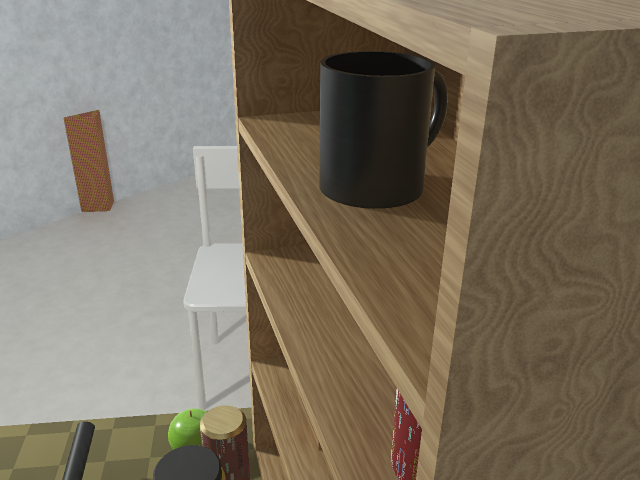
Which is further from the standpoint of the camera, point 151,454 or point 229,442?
point 151,454

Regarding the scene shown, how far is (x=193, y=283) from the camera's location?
2.11 metres

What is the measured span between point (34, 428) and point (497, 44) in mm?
890

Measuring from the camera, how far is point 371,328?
1.027ft

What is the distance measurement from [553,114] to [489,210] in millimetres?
36

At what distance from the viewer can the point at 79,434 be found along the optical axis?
2.522 feet

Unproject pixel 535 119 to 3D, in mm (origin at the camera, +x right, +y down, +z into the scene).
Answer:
(67, -37, 192)

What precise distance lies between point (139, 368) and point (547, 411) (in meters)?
2.34

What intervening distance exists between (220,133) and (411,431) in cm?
396.7

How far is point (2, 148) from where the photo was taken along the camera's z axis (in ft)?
10.41

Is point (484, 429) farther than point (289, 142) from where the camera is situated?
No

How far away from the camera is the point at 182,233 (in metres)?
3.41

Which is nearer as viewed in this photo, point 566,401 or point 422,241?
point 566,401

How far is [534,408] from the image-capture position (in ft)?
0.85

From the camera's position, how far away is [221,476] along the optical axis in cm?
63.9

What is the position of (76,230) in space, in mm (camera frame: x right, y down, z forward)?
(-1346, -53, 3427)

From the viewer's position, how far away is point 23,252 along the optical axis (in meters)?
3.21
